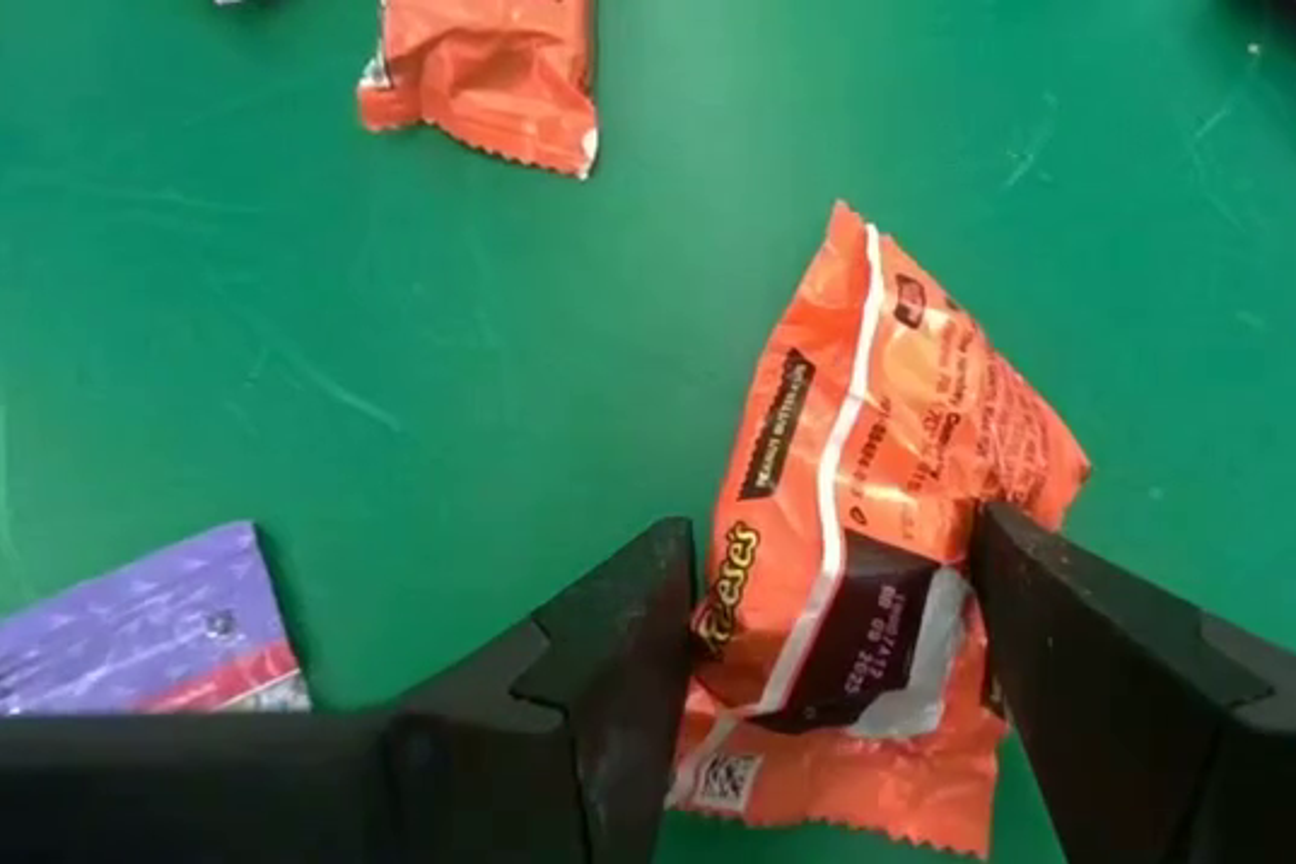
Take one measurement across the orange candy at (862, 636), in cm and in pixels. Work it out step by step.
Actual span ≈ 7.3 cm
Edges: (815, 822), (950, 301)
Apparent span = sqrt((950 - 815)^2 + (822 - 301)^2) = 538 px
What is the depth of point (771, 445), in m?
0.100
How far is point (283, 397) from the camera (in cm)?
11.5
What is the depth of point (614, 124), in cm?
13.0
